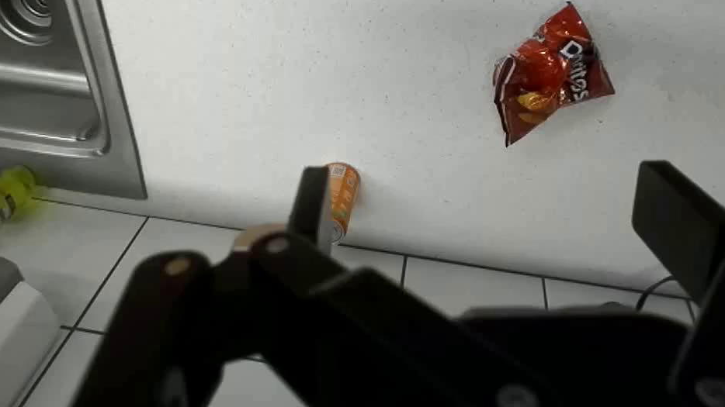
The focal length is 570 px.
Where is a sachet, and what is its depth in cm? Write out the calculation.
Position in the image: (553, 71)
Endpoints: (493, 96), (595, 45)
Size in the image = sqrt((595 - 493)**2 + (96 - 45)**2) = 114 px
Actual size ~ 11.6 cm
Distance = focal length * actual size / size in the image = 570 * 11.6 / 114 = 58.0 cm
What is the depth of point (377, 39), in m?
0.64
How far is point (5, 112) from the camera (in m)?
0.84
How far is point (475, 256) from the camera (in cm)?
80.7
